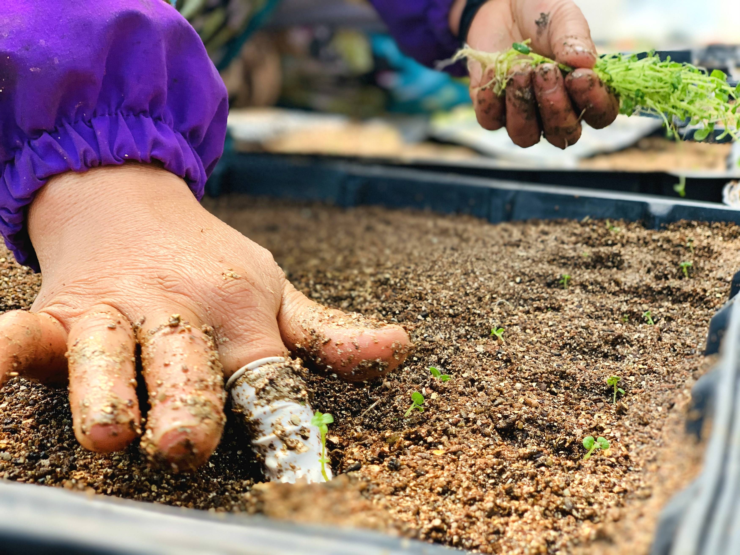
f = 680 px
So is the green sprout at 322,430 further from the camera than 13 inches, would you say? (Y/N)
N.
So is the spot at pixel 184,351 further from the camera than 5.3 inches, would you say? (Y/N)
Y.
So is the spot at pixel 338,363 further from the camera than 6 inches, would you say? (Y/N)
Y.
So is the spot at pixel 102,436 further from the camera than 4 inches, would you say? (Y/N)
Y.
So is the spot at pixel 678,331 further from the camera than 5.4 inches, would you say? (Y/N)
Y.
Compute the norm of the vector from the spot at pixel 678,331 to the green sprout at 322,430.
175 millimetres.
